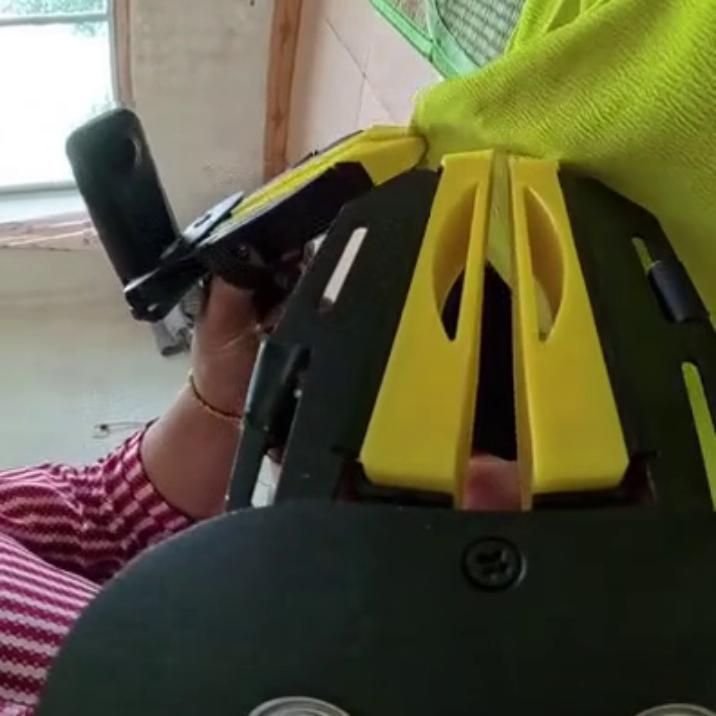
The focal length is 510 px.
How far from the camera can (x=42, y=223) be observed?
2827 mm

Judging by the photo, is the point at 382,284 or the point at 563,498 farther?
the point at 382,284

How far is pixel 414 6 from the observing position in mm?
279

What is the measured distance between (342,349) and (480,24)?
230mm

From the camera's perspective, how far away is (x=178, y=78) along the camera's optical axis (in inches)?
93.92

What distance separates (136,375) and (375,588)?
3611 mm

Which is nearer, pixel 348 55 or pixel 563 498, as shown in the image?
pixel 563 498

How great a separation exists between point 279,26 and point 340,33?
24.05 inches

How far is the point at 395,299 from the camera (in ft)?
0.284

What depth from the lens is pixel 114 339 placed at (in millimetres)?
3398

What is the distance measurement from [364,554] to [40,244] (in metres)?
3.477

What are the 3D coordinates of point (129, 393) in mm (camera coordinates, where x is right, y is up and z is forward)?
(-1480, -303, 3312)

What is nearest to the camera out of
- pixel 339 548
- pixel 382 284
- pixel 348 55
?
pixel 339 548

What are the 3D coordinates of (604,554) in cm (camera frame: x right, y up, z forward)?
(2.5, -2.3, 5.2)

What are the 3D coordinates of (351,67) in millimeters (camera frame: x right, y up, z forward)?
(-70, 1148, 1845)

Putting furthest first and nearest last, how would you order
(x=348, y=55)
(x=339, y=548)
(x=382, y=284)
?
(x=348, y=55)
(x=382, y=284)
(x=339, y=548)

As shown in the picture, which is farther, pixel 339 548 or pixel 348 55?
pixel 348 55

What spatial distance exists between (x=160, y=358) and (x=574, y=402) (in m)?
3.618

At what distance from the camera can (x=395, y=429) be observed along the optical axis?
0.240 ft

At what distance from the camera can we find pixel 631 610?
0.048 m

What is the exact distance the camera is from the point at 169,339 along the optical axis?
3.328 meters

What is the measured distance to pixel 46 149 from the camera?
2.720 meters

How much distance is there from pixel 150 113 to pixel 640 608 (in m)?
3.017
